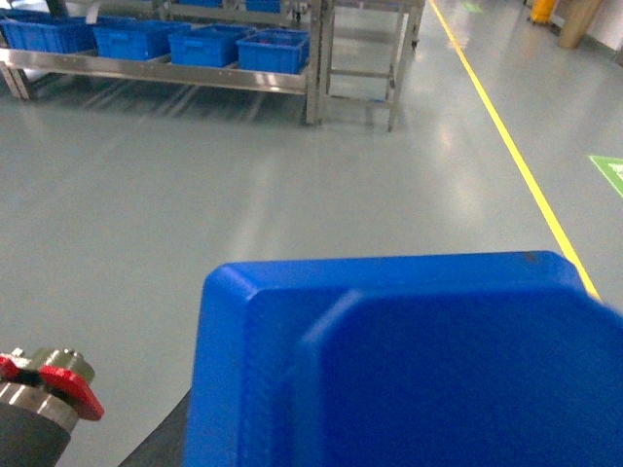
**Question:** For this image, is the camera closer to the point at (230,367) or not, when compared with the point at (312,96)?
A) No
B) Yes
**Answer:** B) Yes

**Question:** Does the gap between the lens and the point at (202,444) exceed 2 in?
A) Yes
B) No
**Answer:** A) Yes

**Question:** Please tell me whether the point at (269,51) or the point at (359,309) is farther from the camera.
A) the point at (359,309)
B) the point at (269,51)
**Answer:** B) the point at (269,51)

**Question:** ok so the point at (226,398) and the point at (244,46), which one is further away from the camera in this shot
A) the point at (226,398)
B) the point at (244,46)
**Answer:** B) the point at (244,46)

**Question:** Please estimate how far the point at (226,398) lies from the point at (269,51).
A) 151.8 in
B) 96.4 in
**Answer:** B) 96.4 in

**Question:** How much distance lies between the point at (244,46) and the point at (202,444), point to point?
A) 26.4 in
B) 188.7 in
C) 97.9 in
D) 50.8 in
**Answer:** C) 97.9 in

